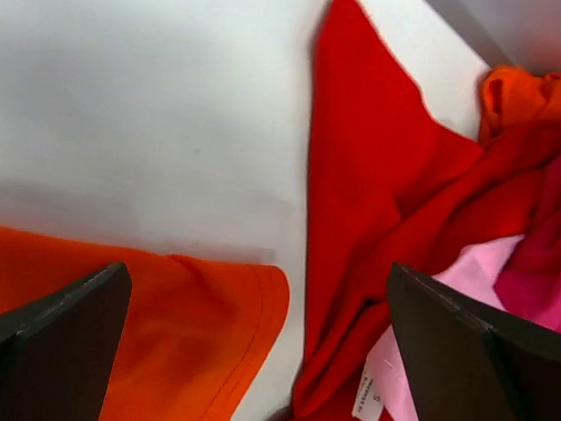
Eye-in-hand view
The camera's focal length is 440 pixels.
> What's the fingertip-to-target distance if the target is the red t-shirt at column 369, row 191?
approx. 9.7 centimetres
